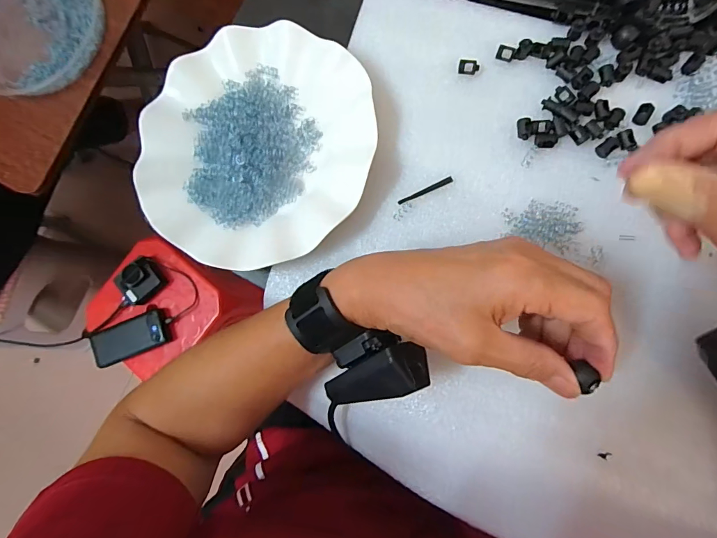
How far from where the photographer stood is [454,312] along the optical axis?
202 millimetres

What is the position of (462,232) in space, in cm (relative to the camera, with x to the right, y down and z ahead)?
(7.5, -2.7, 29.1)

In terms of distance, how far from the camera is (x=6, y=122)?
0.61 m

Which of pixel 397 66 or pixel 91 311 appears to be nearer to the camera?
pixel 397 66

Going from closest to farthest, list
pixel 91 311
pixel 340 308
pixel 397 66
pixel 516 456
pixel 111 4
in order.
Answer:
pixel 340 308 → pixel 516 456 → pixel 397 66 → pixel 111 4 → pixel 91 311

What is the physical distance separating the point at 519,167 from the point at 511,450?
19.8cm

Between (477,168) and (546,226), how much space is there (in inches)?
2.50

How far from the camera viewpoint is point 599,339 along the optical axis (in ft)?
0.65

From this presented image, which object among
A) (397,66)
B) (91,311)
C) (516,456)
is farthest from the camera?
(91,311)

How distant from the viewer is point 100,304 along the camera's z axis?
33.51 inches

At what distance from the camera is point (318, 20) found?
34.2 cm

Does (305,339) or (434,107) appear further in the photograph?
(434,107)

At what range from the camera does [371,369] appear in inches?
9.69

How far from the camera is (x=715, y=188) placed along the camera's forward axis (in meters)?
0.18

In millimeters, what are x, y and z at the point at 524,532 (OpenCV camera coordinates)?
(115, 182, 282)

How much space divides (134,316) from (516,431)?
2.602 feet

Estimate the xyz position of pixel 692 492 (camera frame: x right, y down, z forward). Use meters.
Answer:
(0.212, 0.142, 0.257)

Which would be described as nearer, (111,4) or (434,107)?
(434,107)

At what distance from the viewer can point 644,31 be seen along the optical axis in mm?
276

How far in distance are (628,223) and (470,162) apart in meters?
0.12

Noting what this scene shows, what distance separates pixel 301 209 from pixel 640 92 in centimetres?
25.4

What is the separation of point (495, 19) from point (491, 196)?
5.36 inches

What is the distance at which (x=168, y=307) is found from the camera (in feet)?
2.71
